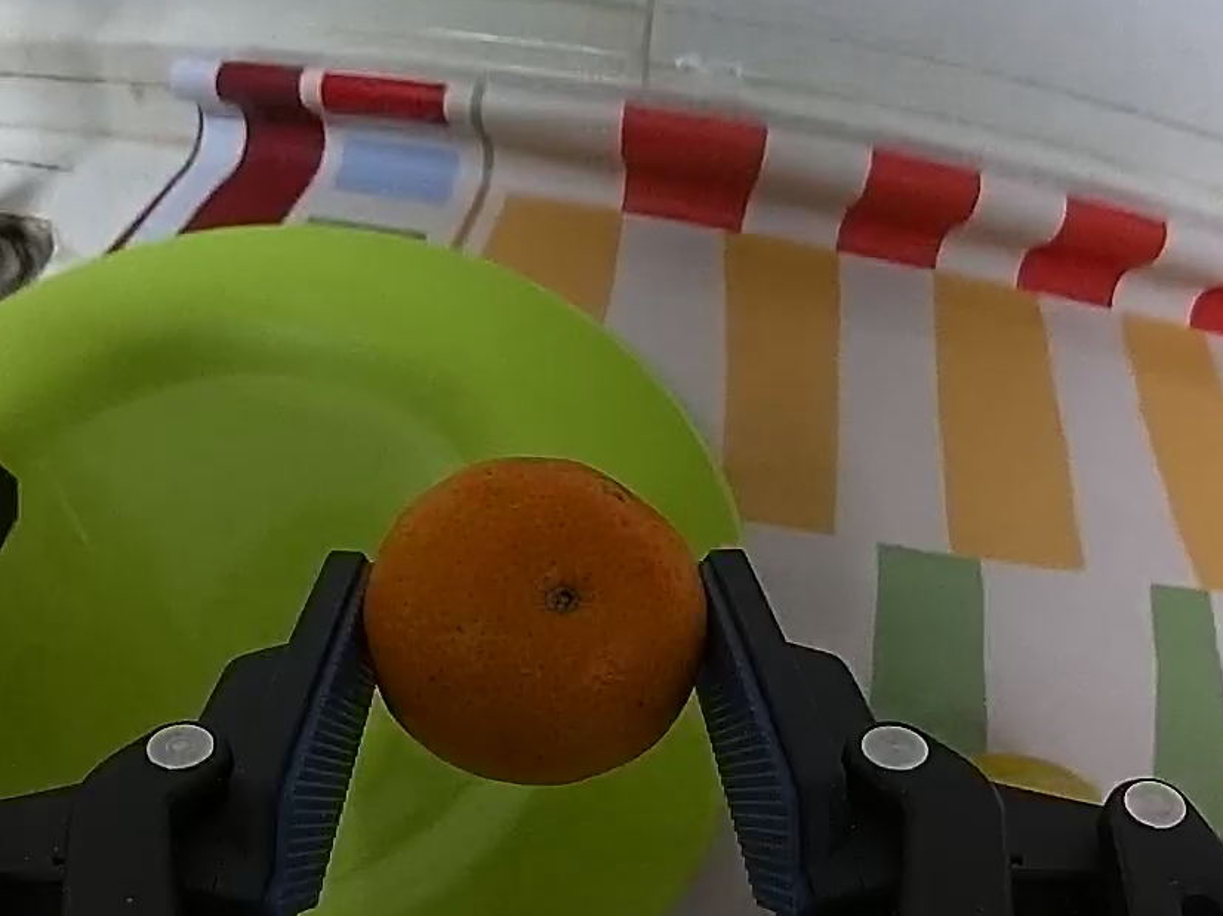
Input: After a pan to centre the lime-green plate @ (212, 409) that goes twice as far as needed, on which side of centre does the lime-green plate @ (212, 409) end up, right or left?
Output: right
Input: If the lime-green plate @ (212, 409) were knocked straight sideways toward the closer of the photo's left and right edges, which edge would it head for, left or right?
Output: left
